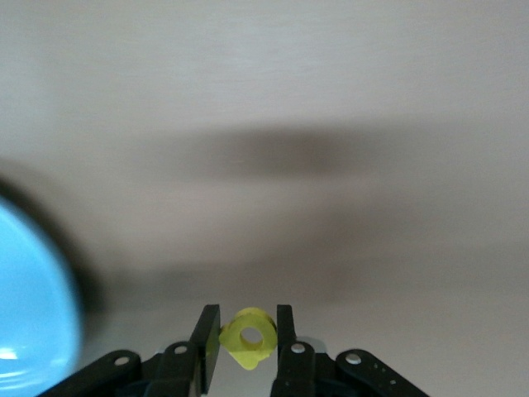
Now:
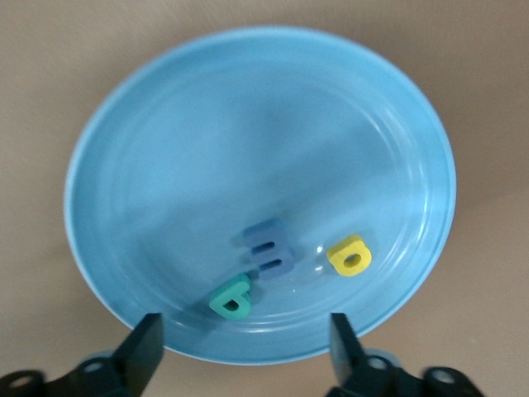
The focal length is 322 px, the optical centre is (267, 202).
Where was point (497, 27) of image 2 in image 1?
[141, 220]
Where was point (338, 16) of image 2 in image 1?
[25, 172]
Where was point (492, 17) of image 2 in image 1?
[136, 212]
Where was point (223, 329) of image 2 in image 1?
out of view
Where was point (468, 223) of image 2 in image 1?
hidden
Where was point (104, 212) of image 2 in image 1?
out of view
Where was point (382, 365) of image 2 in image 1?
on the gripper
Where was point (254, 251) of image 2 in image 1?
out of view
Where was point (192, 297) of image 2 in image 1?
out of view
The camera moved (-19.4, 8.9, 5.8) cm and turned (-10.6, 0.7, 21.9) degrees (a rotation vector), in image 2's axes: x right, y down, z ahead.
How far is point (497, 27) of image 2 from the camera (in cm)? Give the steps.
In image 1: (141, 220)
Lens distortion: small
With the camera's turn undone = (141, 220) rotated by (10.6, -0.7, -21.9) degrees = (142, 208)
Disparity in x = 142 - 497 = -355 px
Pixels from centre = 142 - 267 = -125 px
Depth = (focal length * move right - pixels from centre * move ahead) / disparity = (322 * (-19.4) - (-125) * 5.8) / (-355) = (-6246.8 - (-725)) / (-355) = -5521.8 / (-355) = 15.6 cm
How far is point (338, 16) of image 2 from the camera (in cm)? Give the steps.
In image 1: (25, 172)
Lens distortion: small
With the camera's turn undone = (25, 172) rotated by (10.6, -0.7, -21.9) degrees = (12, 208)
Disparity in x = 12 - 338 = -326 px
Pixels from centre = 12 - 267 = -255 px
Depth = (focal length * move right - pixels from centre * move ahead) / disparity = (322 * (-19.4) - (-255) * 5.8) / (-326) = (-6246.8 - (-1479)) / (-326) = -4767.8 / (-326) = 14.6 cm
